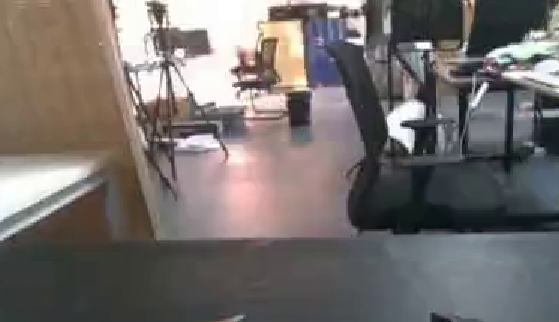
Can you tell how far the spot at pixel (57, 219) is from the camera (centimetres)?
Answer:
114.5 centimetres
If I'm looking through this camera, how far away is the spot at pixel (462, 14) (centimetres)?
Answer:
220.0 centimetres
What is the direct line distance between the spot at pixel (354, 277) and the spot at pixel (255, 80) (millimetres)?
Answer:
5633 millimetres
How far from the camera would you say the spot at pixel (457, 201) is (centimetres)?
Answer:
160.1 centimetres
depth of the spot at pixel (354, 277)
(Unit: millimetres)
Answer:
521 millimetres
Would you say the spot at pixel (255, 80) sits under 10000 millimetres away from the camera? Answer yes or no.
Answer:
yes
